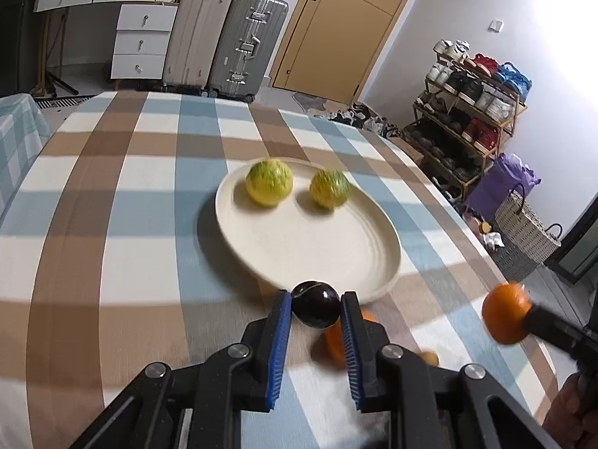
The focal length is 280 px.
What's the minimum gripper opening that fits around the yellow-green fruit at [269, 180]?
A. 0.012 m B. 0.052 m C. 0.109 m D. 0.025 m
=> B
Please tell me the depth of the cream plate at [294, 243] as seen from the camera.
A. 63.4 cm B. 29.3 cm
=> B
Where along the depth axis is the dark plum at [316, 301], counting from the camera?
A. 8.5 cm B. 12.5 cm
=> B
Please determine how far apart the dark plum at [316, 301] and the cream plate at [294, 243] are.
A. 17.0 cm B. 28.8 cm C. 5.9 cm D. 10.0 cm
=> A
